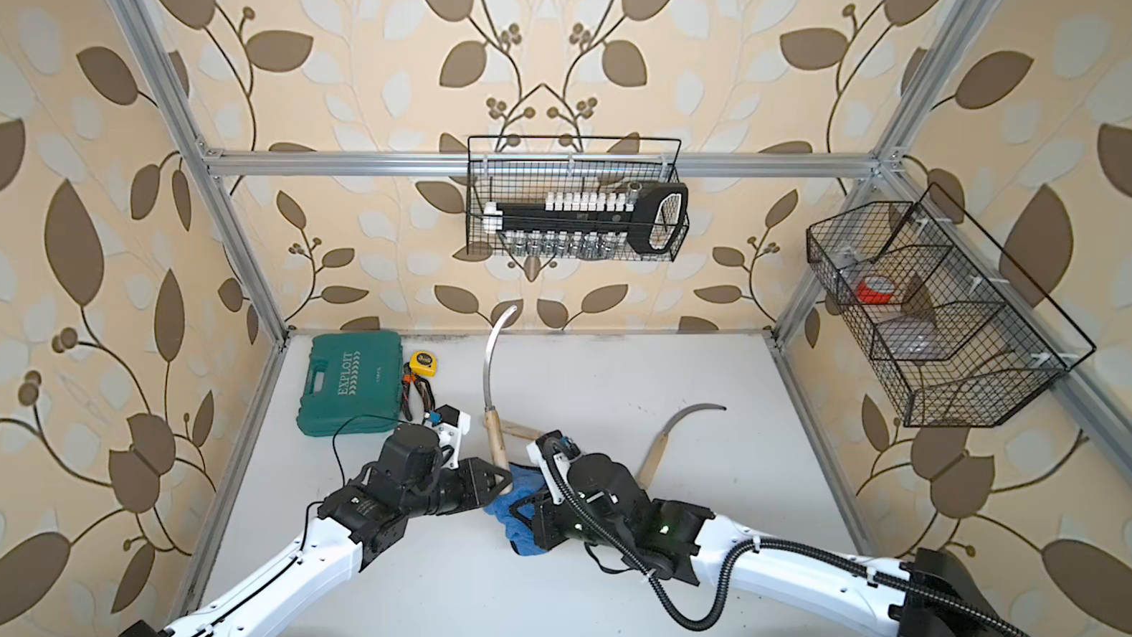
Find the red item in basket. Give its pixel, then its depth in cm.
(864, 294), 82.8 cm
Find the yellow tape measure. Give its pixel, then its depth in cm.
(423, 362), 114.6 cm
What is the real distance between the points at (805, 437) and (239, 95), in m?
1.209
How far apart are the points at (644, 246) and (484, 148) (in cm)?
32.6
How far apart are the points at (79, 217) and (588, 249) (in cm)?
73.7
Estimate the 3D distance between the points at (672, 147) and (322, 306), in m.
0.799
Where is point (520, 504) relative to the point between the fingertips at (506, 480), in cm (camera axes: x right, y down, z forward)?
2.0, 3.0, -2.9
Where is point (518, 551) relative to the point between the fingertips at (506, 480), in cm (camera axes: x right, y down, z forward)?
1.9, 11.4, 2.3
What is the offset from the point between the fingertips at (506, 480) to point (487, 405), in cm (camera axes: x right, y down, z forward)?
-2.9, -11.0, 3.3
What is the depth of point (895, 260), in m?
0.870
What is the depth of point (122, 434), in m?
0.780
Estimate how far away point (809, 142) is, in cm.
92.0
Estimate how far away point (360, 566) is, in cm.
56.9
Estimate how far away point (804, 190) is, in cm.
99.8
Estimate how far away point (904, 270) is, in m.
0.854
